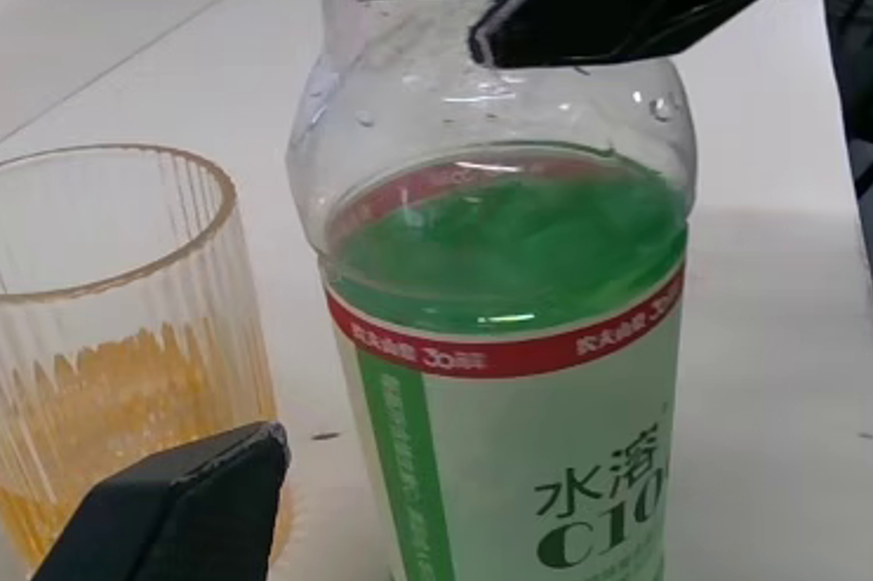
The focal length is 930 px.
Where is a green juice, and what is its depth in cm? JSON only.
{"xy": [580, 255], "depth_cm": 14.0}
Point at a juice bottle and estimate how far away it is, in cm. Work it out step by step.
Location: (518, 384)
Endpoints: (318, 250), (683, 250)
Apparent size = 683 - 318 = 365 px
Actual size ≈ 5.9 cm
Depth = focal length × actual size / apparent size = 930 × 5.9 / 365 = 15.0 cm
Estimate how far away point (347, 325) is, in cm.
15.6
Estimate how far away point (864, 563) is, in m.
0.233
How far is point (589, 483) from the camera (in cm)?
16.4
